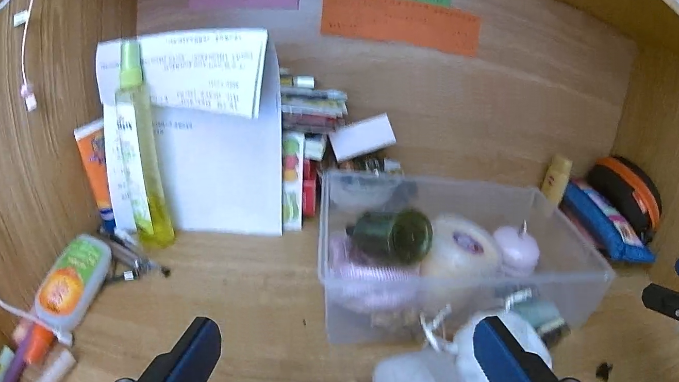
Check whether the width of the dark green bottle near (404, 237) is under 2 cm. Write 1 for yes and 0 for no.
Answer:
0
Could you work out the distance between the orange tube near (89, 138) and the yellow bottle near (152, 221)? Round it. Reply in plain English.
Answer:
It's about 12 cm.
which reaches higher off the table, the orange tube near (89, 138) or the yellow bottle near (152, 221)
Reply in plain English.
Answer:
It's the yellow bottle.
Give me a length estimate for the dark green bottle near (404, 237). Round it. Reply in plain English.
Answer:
6 cm.
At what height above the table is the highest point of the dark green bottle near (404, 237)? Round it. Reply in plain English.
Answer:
Its top is 9 cm up.
